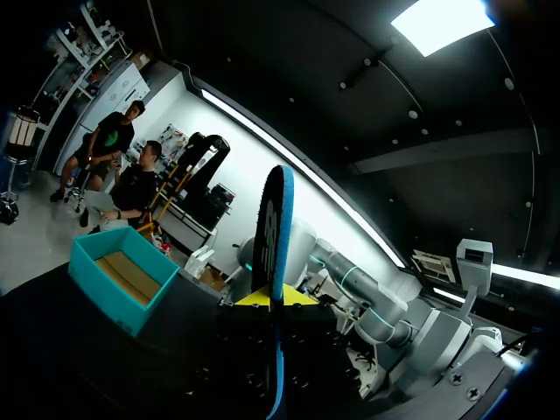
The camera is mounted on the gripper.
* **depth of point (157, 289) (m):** 0.610
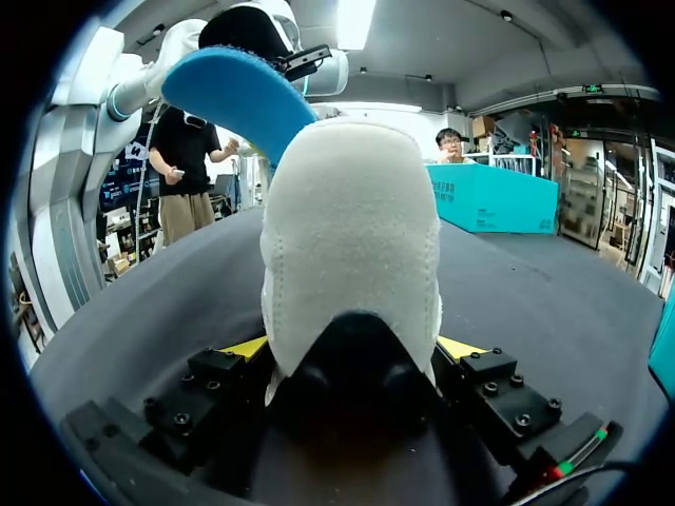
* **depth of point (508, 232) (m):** 0.403
